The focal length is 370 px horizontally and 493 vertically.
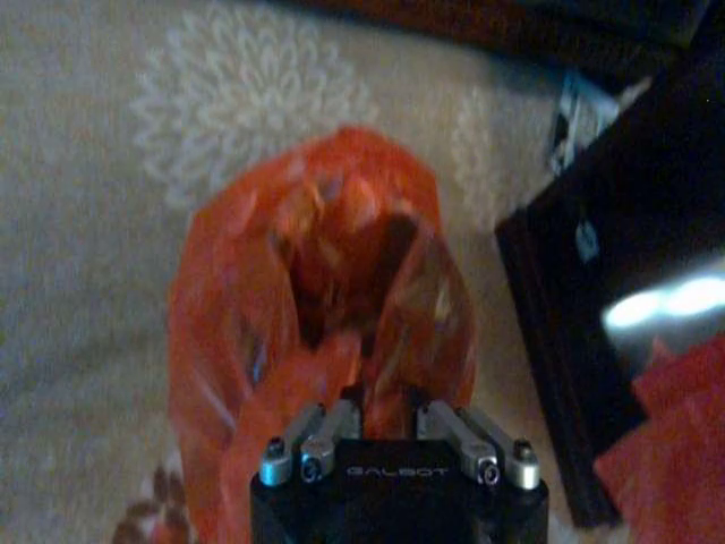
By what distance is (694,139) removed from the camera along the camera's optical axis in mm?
487

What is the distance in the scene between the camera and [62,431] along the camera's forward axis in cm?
42.3

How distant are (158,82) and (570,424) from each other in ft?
2.705

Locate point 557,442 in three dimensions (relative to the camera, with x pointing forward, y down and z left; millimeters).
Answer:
(654, 220, -340)

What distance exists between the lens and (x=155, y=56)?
613 mm

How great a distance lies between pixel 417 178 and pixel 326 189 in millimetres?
106

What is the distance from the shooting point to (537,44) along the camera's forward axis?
0.887 m

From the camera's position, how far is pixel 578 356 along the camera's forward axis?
642 mm

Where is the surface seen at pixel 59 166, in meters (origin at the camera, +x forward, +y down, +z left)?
(0.510, -0.118, 0.431)

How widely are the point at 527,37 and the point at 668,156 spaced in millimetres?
463

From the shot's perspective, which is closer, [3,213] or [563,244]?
[3,213]

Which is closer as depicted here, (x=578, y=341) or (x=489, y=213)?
(x=578, y=341)

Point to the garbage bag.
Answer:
(318, 329)

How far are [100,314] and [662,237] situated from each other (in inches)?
30.54

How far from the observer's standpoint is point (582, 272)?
63.1 centimetres

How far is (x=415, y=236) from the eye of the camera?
34.8 cm

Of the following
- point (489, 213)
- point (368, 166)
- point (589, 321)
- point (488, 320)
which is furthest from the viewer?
point (489, 213)

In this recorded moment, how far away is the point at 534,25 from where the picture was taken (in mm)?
841
